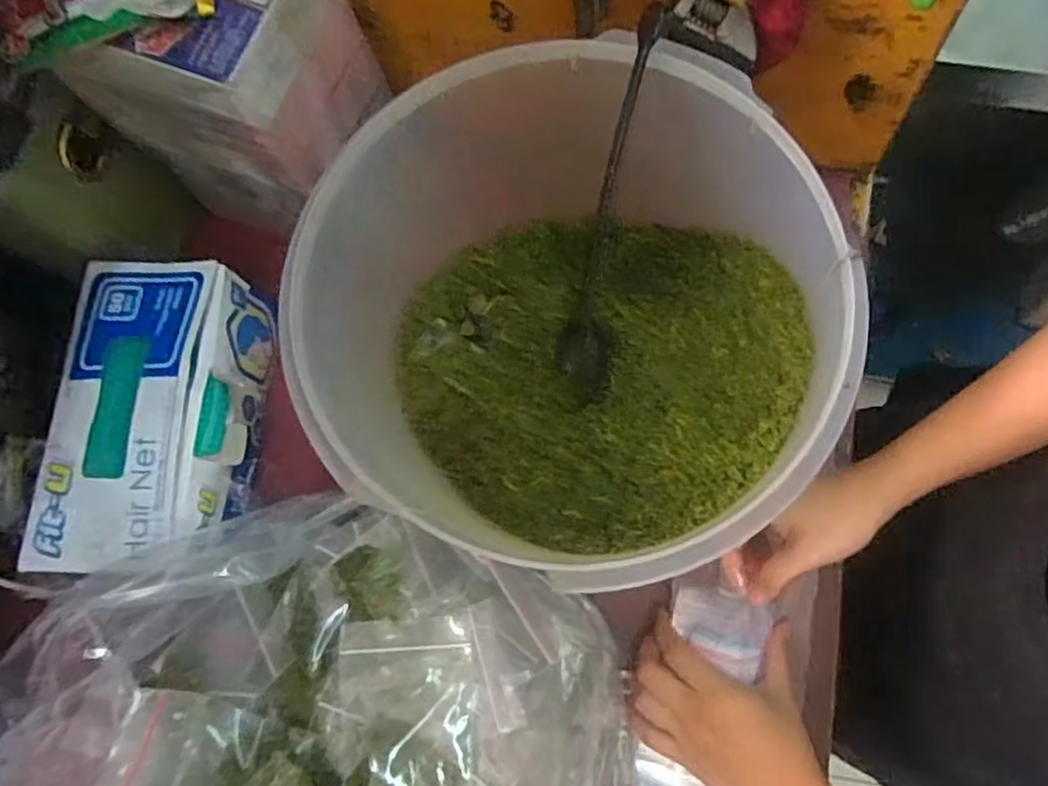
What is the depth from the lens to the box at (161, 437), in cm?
47.5
